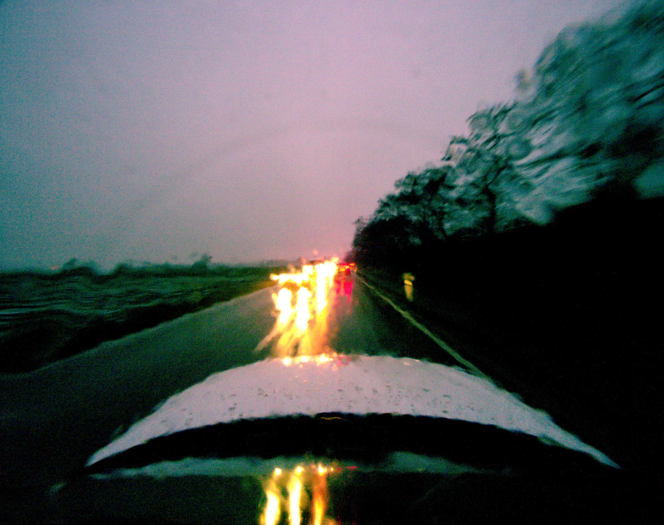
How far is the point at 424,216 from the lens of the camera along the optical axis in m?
21.3

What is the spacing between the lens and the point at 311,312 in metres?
7.46

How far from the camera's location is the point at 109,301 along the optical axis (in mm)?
19697

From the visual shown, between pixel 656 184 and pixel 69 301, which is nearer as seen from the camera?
pixel 656 184

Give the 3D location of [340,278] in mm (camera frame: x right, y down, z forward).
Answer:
(377, 1704, 24143)

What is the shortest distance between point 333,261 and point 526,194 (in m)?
16.0

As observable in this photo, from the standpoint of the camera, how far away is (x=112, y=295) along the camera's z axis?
82.8 feet

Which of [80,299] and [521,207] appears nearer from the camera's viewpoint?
[521,207]

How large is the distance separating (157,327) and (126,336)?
0.68m

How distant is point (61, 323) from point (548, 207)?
2247 centimetres

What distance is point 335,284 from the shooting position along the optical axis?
24.1 m

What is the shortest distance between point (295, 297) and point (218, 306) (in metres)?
8.29

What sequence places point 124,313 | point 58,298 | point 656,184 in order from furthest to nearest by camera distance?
1. point 58,298
2. point 124,313
3. point 656,184

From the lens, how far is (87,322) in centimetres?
1209

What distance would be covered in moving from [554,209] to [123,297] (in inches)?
1198

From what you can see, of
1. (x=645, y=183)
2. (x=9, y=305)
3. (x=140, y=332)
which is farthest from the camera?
(x=9, y=305)

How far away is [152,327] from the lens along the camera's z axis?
709 cm

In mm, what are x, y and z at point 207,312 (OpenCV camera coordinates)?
(-4736, 1844, 9115)

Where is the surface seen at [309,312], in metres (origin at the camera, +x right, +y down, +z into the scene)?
(-0.81, 1.52, 7.43)

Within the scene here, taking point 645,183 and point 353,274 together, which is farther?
point 353,274

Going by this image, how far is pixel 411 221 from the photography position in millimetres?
23926

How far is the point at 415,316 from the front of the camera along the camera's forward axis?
7400 millimetres

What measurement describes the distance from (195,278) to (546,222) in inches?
561
